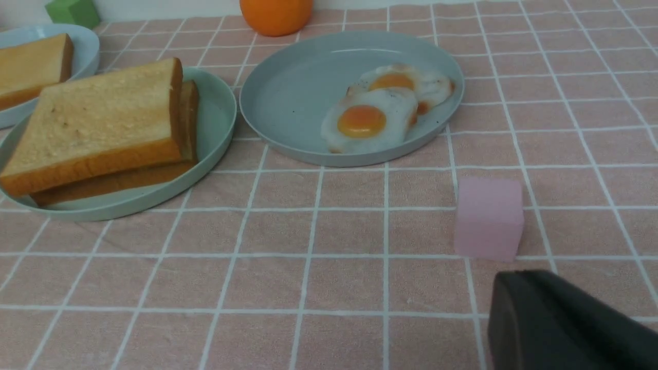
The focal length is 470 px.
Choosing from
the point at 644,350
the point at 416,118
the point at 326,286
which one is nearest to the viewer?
the point at 644,350

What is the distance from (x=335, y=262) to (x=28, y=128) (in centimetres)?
25.2

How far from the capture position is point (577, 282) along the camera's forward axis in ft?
0.86

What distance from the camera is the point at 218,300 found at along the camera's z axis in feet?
0.90

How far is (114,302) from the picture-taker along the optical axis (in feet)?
0.93

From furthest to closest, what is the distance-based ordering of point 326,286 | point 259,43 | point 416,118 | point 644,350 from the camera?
point 259,43 → point 416,118 → point 326,286 → point 644,350

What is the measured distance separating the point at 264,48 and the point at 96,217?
0.26m

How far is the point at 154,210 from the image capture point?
0.34m

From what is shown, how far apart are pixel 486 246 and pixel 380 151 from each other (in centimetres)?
10.7

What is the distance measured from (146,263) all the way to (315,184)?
4.92 inches

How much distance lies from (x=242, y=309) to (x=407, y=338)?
3.75 inches

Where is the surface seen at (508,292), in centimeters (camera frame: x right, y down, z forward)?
(3.2, 1.9, 8.9)

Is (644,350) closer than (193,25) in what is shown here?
Yes

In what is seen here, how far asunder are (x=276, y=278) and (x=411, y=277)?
0.266ft

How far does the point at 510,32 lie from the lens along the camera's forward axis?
0.47 m

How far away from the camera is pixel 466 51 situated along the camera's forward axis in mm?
457

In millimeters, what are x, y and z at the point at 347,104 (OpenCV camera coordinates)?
(7, -74, 386)

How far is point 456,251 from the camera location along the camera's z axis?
0.28 metres

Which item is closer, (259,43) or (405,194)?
(405,194)

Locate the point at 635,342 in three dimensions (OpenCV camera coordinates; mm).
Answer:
(42, 21, 66)

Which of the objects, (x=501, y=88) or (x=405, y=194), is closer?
(x=405, y=194)

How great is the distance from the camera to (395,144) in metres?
0.35

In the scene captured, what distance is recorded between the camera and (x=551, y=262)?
273 mm
